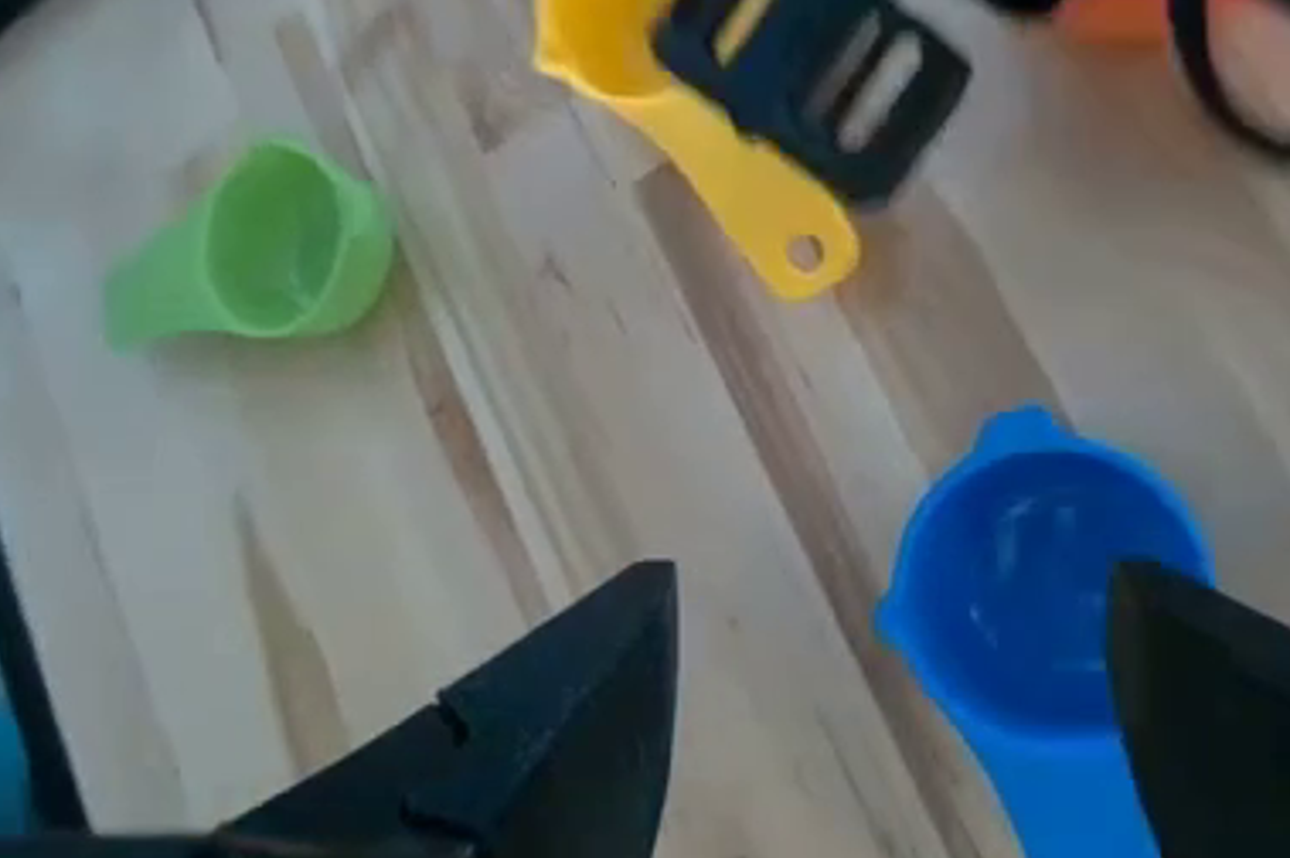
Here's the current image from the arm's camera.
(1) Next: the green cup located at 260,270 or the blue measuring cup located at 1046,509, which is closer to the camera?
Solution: The blue measuring cup
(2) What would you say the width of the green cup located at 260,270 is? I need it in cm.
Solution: 6.1 centimetres
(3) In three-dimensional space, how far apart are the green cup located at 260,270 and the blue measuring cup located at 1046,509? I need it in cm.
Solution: 28.5 centimetres
